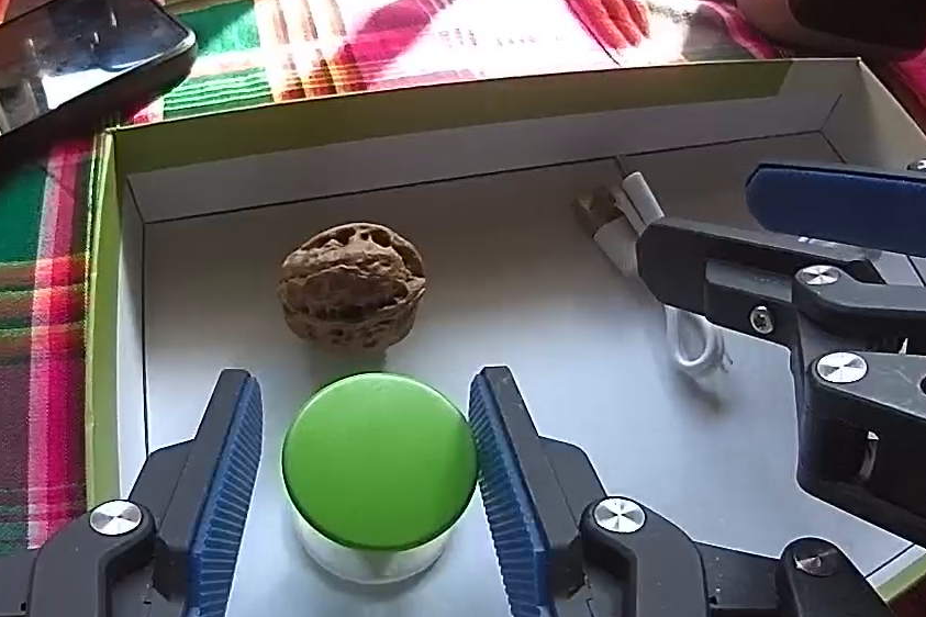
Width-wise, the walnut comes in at three centimetres.
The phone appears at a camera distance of twenty-two centimetres.
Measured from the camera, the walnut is fourteen centimetres away.
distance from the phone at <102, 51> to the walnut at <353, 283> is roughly fourteen centimetres
